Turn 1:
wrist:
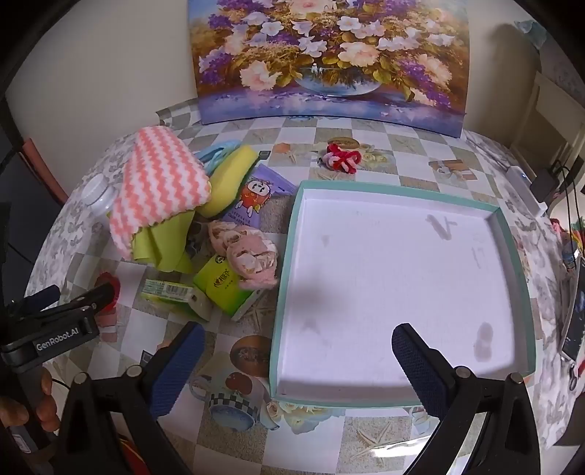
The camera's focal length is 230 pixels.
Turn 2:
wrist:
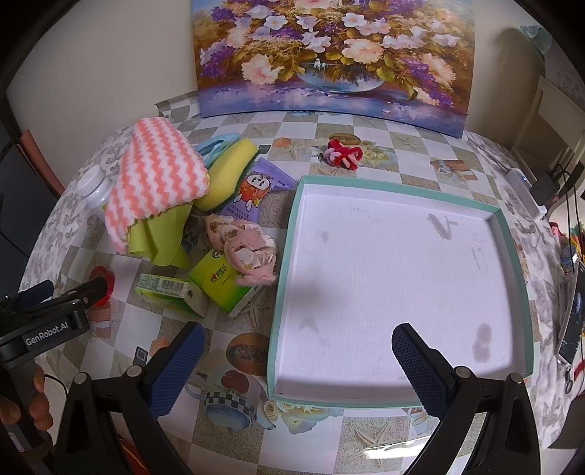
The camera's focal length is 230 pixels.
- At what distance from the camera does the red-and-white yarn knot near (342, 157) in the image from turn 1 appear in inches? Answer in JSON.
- {"value_in": 11.3}
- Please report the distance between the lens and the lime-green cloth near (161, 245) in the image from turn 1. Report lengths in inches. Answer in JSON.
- {"value_in": 7.7}
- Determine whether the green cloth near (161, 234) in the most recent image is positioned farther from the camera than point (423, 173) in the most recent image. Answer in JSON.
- {"value": false}
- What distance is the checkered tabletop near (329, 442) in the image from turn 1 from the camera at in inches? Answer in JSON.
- {"value_in": 5.8}
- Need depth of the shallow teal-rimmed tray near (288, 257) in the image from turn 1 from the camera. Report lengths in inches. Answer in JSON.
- {"value_in": 8.3}
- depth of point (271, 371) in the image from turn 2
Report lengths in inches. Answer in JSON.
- {"value_in": 6.4}
